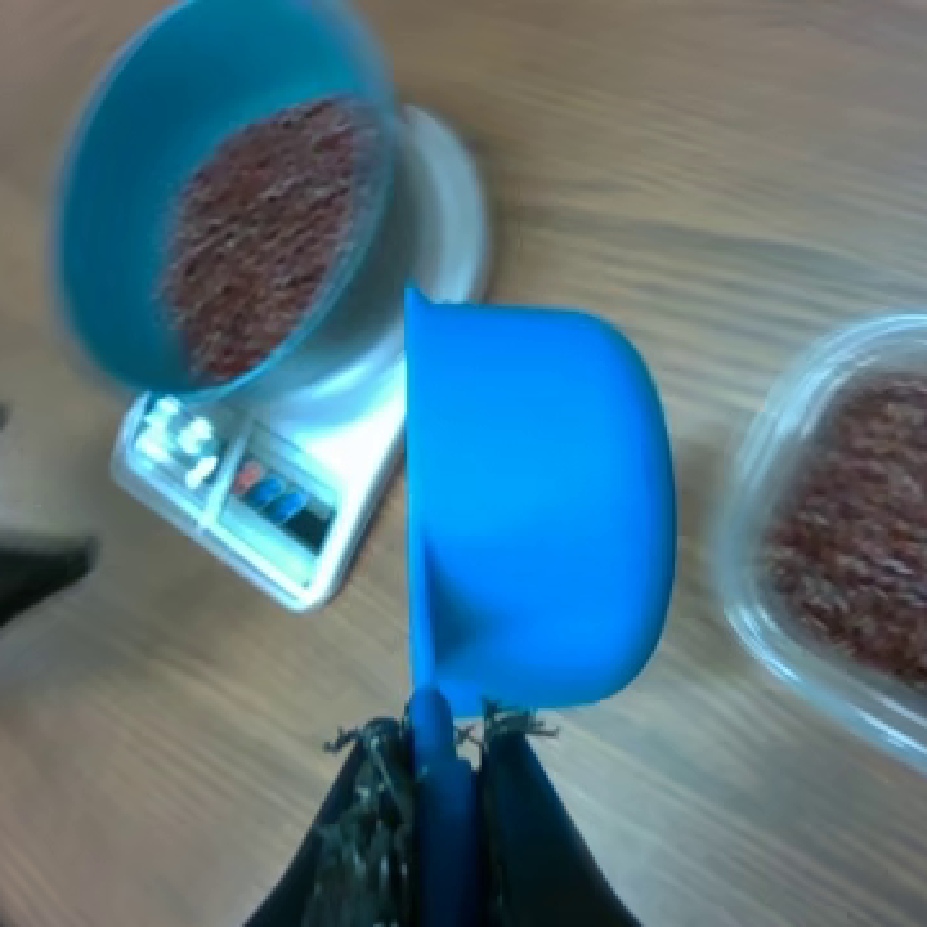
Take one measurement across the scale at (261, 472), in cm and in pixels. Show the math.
Actual size: about 22.3 cm
Edges: (202, 542), (476, 165)
Apparent size = sqrt((476 - 202)^2 + (542 - 165)^2) = 466 px
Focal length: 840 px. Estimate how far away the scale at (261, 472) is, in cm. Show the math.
Distance = focal length * actual size / apparent size = 840 * 22.3 / 466 = 40.2 cm
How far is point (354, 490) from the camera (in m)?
0.370
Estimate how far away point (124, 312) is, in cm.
36.9
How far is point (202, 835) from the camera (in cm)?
40.8
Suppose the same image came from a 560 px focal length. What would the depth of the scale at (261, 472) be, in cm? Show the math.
Distance = focal length * actual size / apparent size = 560 * 22.3 / 466 = 26.8 cm
